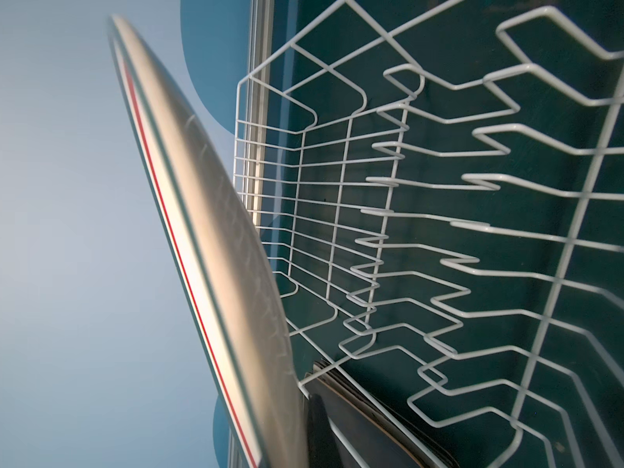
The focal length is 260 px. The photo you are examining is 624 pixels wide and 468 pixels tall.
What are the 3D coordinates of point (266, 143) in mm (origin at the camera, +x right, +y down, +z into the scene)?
(-76, -136, 434)

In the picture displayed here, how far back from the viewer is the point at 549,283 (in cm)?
19.3

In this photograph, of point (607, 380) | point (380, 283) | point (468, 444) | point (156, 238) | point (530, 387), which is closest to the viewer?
point (607, 380)

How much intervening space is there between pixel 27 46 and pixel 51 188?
15.5 cm

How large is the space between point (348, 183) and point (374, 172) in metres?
0.038

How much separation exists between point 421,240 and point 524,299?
0.302 ft

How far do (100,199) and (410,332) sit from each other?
1.445ft

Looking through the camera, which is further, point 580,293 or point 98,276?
point 98,276

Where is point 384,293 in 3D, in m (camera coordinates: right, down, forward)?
(0.082, 0.066, 0.303)

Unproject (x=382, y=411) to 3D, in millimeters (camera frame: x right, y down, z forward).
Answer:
(71, 172, 264)

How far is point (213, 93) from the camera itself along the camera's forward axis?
1.423 ft

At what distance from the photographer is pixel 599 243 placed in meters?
0.176

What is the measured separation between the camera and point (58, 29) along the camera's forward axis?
32.1 centimetres

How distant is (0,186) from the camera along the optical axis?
0.304 metres

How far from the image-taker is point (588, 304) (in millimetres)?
177

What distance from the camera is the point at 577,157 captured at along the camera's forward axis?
0.607ft

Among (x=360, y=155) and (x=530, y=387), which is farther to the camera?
(x=360, y=155)

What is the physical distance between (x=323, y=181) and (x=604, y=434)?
34.2 cm

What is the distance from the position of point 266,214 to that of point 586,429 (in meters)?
0.420

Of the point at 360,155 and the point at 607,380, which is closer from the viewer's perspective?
the point at 607,380

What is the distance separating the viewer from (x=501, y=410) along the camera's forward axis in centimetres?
21.0

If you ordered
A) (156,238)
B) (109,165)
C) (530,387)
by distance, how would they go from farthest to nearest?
(156,238), (109,165), (530,387)

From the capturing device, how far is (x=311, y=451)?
0.064 m
